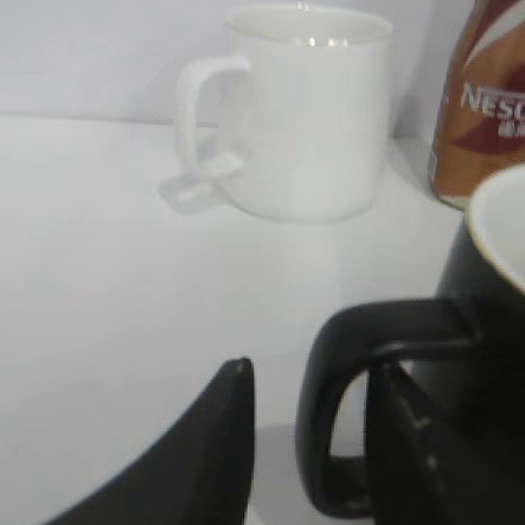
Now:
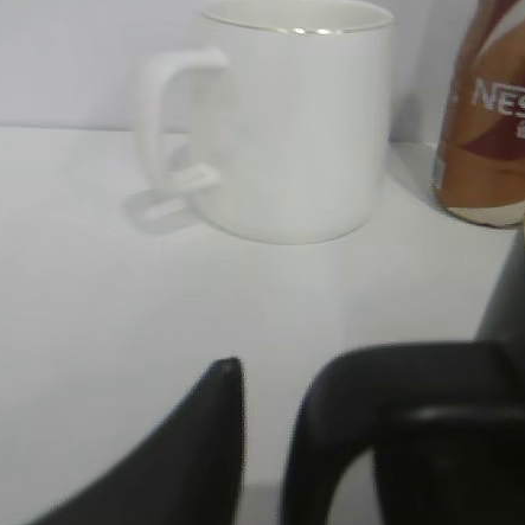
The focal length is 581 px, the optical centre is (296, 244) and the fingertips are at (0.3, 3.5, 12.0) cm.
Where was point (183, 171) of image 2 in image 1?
[212, 159]
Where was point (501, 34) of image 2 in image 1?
[486, 45]
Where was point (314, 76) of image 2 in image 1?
[323, 82]
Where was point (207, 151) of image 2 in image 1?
[233, 142]
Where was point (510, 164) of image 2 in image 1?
[493, 158]
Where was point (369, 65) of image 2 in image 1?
[370, 72]
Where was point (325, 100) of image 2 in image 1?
[332, 102]
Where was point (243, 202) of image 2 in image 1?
[263, 187]
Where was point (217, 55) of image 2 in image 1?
[242, 60]
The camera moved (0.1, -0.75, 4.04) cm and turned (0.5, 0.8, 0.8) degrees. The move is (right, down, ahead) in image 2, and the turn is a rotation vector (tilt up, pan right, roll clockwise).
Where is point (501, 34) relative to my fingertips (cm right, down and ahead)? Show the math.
Match in image 1: (486, 45)
Lens distortion: small
Without the rotation = (486, 45) rotated by (-0.5, -0.8, -0.8) degrees = (474, 49)
Disparity in x = 474 - 501 = -27 px
Pixels from centre = 474 - 296 = 178 px
Depth = (focal length * move right - pixels from centre * move ahead) / disparity = (581 * 0.1 - 178 * 4.04) / (-27) = (58.1 - 719.12) / (-27) = -661.02 / (-27) = 24.5 cm
Right of the camera: about 8.6 cm
Down from the camera: about -8.7 cm
Offset = (right, down, depth) - fingertips = (8.6, -8.7, 24.5) - (0.3, 3.5, 12.0) = (8.3, -12.2, 12.5) cm
Between the fingers? no
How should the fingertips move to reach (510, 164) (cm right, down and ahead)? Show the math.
Match in image 1: (493, 158)
Lens distortion: small
Without the rotation = (493, 158) rotated by (-0.5, -0.8, -0.8) degrees = (483, 161)
Disparity in x = 483 - 510 = -27 px
Pixels from centre = 483 - 296 = 187 px
Depth = (focal length * move right - pixels from centre * move ahead) / disparity = (581 * 0.1 - 187 * 4.04) / (-27) = (58.1 - 755.48) / (-27) = -697.38 / (-27) = 25.8 cm
Right of the camera = (x - centre x) * depth / focal length = (510 - 296) * 25.8 / 581 = 9.5 cm
Down from the camera = (y - centre y) * depth / focal length = (164 - 244) * 25.8 / 581 = -3.6 cm
Offset = (right, down, depth) - fingertips = (9.5, -3.6, 25.8) - (0.3, 3.5, 12.0) = (9.2, -7.1, 13.8) cm
Between the fingers? no
